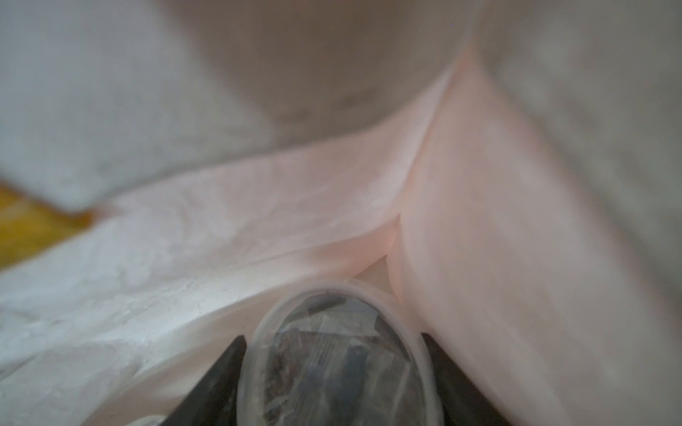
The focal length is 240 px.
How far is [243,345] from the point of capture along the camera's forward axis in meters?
0.078

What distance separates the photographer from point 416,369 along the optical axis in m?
0.076

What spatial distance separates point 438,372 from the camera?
0.069m

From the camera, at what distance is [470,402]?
58 millimetres

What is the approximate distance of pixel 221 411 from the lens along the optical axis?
0.059 m

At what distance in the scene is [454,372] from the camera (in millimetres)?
67

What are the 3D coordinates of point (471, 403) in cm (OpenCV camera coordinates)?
(3.5, 4.3, 5.8)

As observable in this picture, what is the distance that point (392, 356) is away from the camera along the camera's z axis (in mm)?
77

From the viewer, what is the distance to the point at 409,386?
74 millimetres

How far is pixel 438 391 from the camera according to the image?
6.6 centimetres
